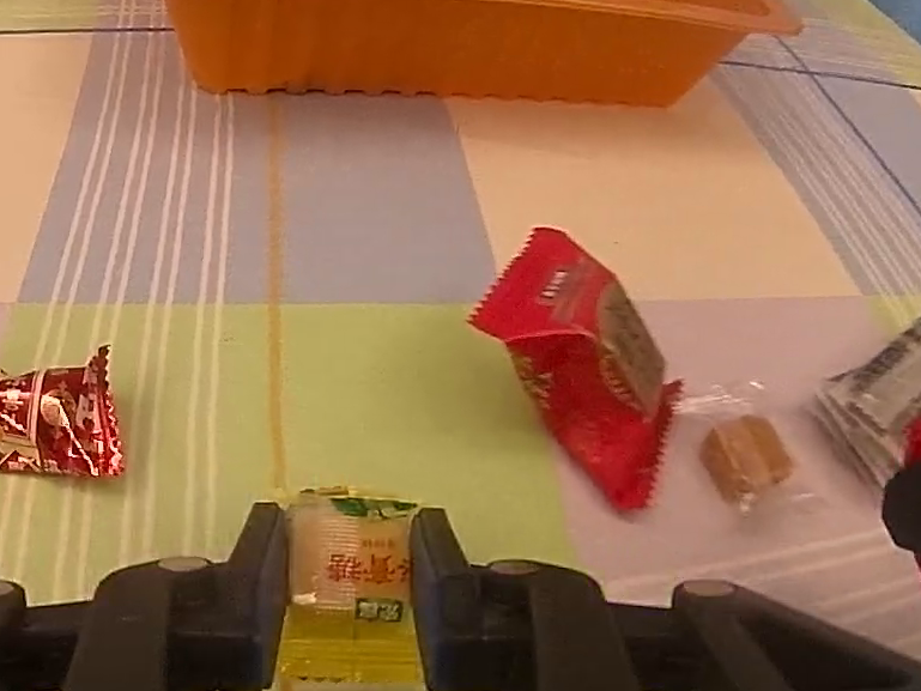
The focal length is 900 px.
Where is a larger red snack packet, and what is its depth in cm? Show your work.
Location: (588, 380)
Edge pixels: (537, 405), (646, 327)
Apparent span = sqrt((646 - 537)**2 + (405 - 327)**2) = 134 px
True span ~ 3.5 cm
Depth = focal length * true span / apparent span = 900 * 3.5 / 134 = 23.5 cm
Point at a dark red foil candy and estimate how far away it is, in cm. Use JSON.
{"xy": [19, 418], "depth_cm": 20.4}
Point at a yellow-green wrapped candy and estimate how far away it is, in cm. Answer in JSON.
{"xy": [349, 571], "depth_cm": 13.2}
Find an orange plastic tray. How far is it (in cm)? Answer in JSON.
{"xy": [438, 32], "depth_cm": 32.2}
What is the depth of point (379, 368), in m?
0.247
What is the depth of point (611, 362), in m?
0.211
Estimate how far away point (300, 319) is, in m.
0.258
